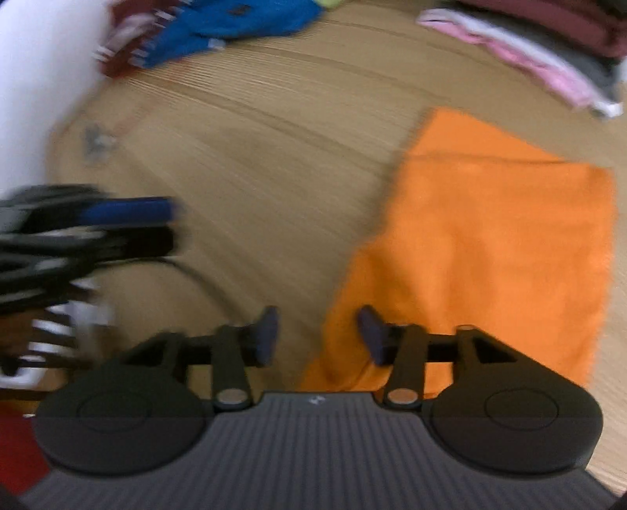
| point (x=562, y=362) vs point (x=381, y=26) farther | Point (x=381, y=26) |
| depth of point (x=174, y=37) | 38.7 centimeters |
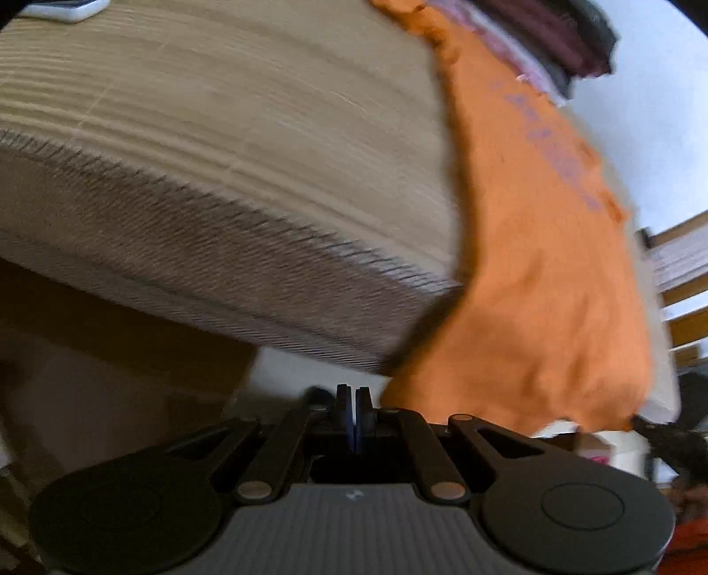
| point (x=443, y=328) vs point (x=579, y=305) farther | Point (x=579, y=305) |
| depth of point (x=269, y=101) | 10.4 centimeters |
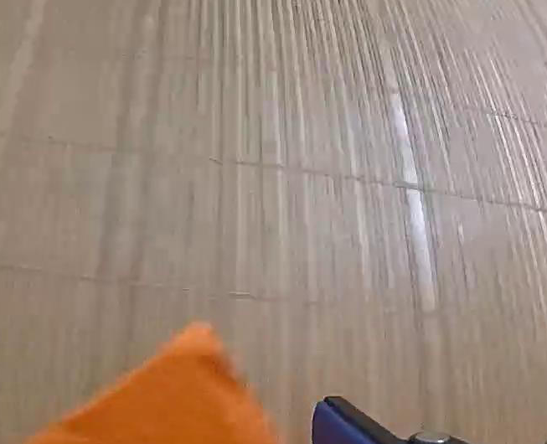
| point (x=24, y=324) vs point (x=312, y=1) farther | Point (x=312, y=1) |
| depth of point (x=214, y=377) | 20.0 centimeters |
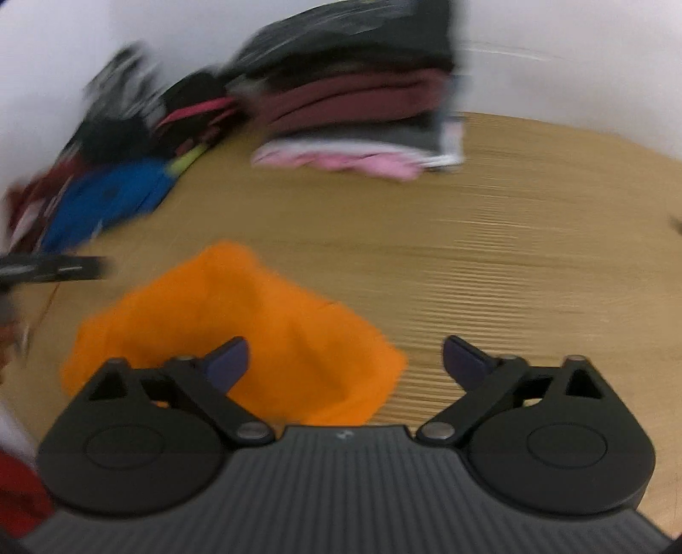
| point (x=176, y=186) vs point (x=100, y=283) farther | Point (x=176, y=186) |
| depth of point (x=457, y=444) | 5.8 centimeters |
